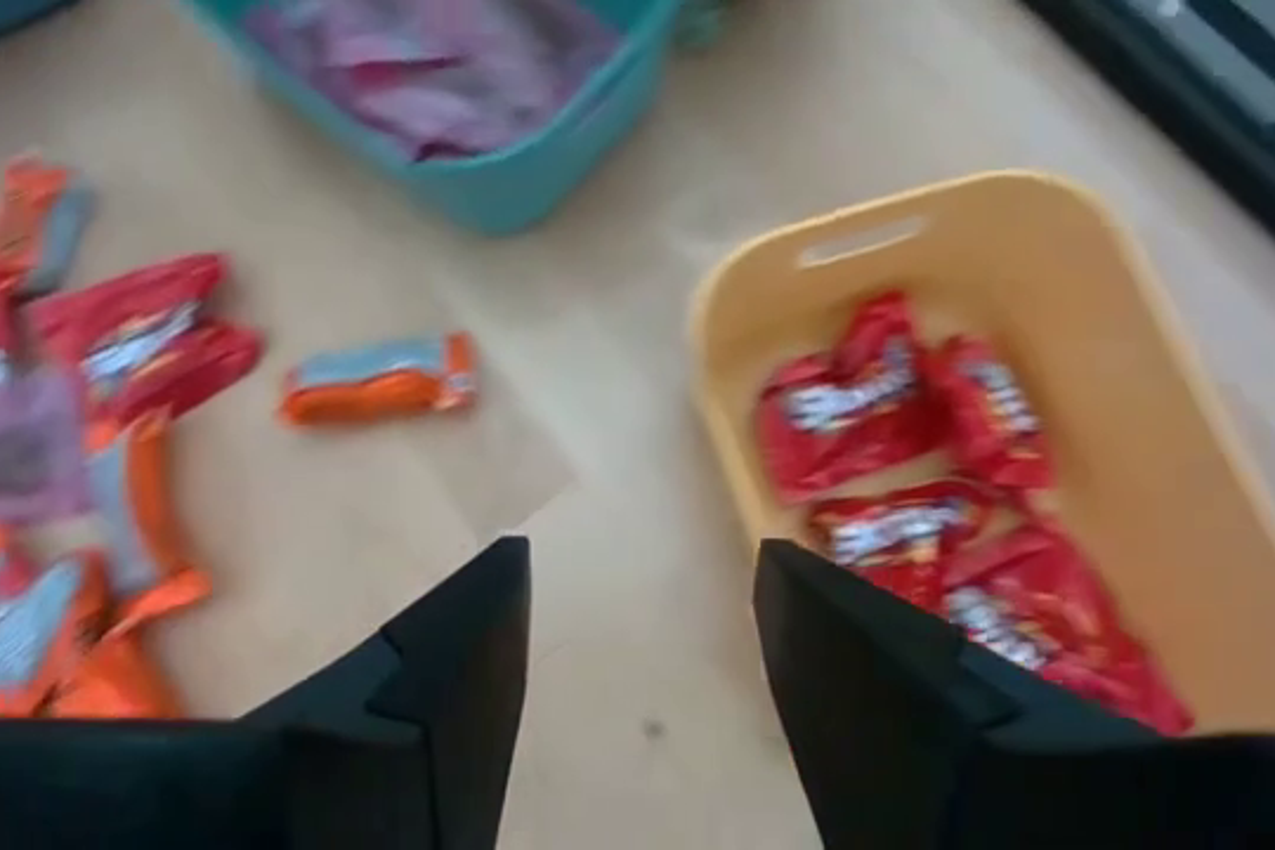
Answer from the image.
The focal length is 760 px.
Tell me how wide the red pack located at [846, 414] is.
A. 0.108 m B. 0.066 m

B.

